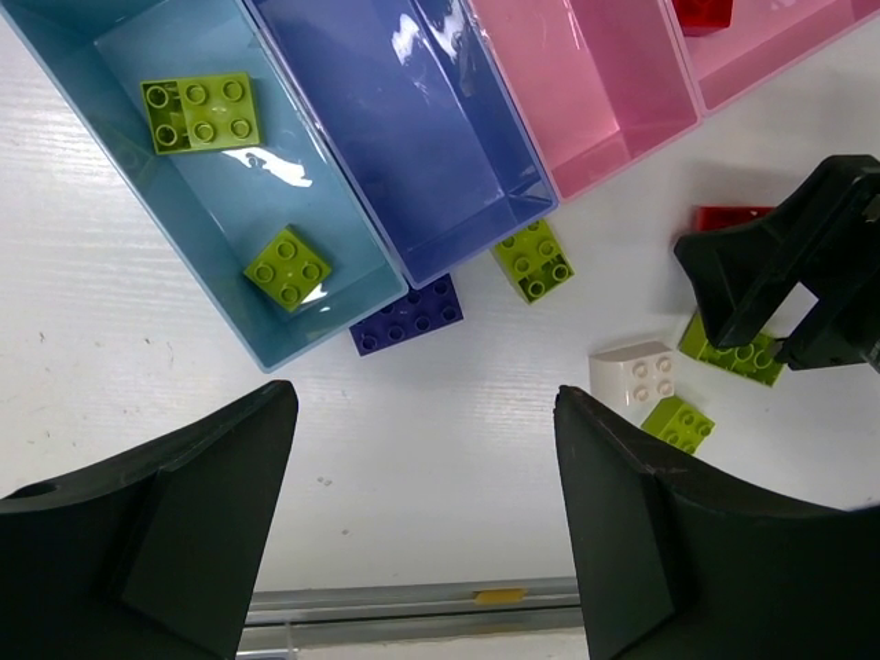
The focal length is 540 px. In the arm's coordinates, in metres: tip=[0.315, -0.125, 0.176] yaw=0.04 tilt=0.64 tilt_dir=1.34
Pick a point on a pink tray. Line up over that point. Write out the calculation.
Pink tray: pixel (594, 69)
Spot straight below the gripper: (372, 288)
Offset right in the picture ≈ 0.120 m
Offset up in the picture ≈ 0.118 m
Picture right, in the arm's axes = (cos(yaw), sin(yaw)) = (cos(0.04), sin(0.04)) = (0.999, 0.040)
Picture up, in the arm's axes = (-sin(yaw), cos(yaw)) = (-0.040, 0.999)
Move = offset right × picture right + offset up × picture up = 0.120 × (0.999, 0.040) + 0.118 × (-0.040, 0.999) = (0.115, 0.123) m
New position = tip + move = (0.315, -0.125) + (0.115, 0.123) = (0.430, -0.002) m
Length of the move = √(0.115² + 0.123²) = 0.168 m
Lined up to begin with (within 0.02 m)? 0.168 ≥ 0.02, so no
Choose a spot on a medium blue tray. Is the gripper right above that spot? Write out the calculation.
Medium blue tray: pixel (222, 202)
Spot straight below the gripper: (372, 288)
Offset right in the picture ≈ -0.076 m
Offset up in the picture ≈ 0.047 m
Picture right, in the arm's axes = (cos(yaw), sin(yaw)) = (cos(0.04), sin(0.04)) = (0.999, 0.040)
Picture up, in the arm's axes = (-sin(yaw), cos(yaw)) = (-0.040, 0.999)
Move = offset right × picture right + offset up × picture up = -0.076 × (0.999, 0.040) + 0.047 × (-0.040, 0.999) = (-0.078, 0.044) m
New position = tip + move = (0.315, -0.125) + (-0.078, 0.044) = (0.237, -0.081) m
Length of the move = √((-0.078)² + 0.044²) = 0.090 m
Lined up (within 0.02 m)? 0.090 ≥ 0.02, so no
